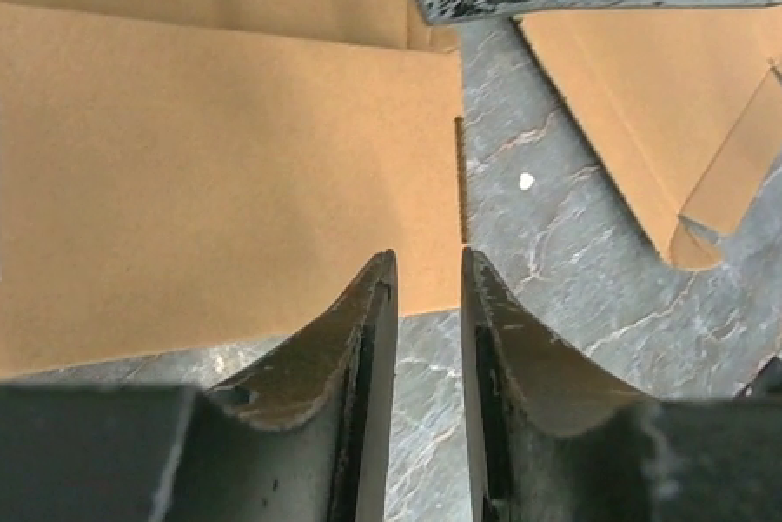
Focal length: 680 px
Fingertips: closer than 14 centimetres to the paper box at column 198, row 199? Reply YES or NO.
YES

